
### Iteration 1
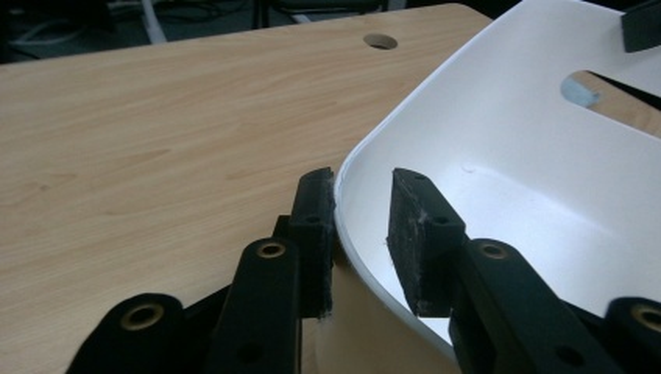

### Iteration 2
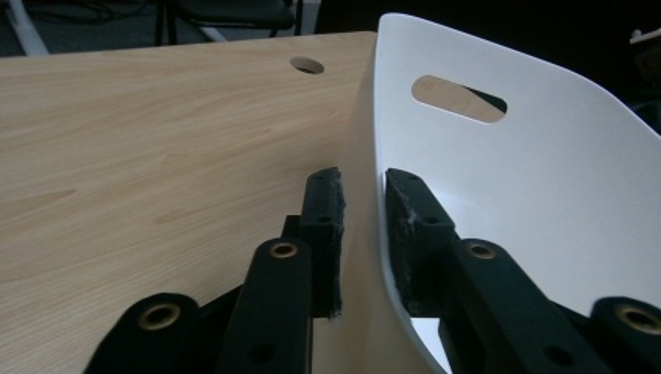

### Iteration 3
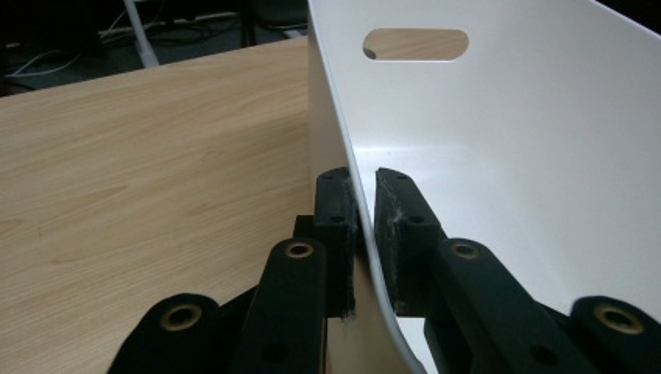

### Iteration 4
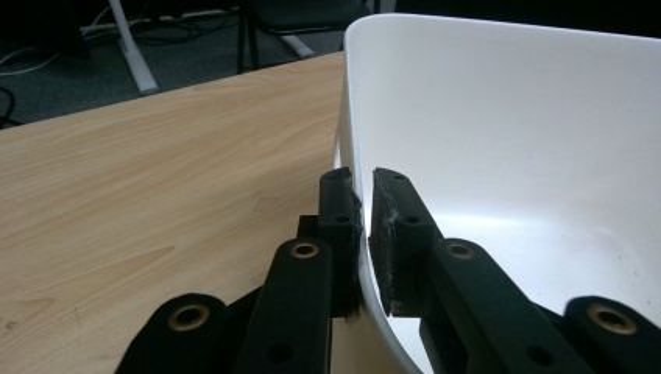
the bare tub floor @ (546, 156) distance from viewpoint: 24.0 centimeters
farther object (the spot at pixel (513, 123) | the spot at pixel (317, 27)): the spot at pixel (317, 27)
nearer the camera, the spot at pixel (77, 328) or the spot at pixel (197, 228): the spot at pixel (77, 328)
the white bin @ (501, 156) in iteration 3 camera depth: 29.4 centimeters
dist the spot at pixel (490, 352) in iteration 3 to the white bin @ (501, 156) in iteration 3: 27.8 centimeters
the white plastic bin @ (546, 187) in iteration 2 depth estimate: 25.0 centimeters
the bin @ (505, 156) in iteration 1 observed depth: 26.9 centimeters
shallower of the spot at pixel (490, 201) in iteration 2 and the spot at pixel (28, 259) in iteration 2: the spot at pixel (28, 259) in iteration 2
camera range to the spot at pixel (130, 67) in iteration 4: 149.5 centimeters
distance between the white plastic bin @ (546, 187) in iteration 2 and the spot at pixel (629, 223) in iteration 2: 5.6 centimeters
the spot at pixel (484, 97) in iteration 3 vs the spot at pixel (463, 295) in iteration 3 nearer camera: the spot at pixel (463, 295) in iteration 3
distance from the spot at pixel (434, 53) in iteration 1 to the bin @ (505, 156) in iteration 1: 26.4 centimeters
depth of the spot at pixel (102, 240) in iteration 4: 23.5 centimeters
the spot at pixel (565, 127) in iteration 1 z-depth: 25.2 centimeters
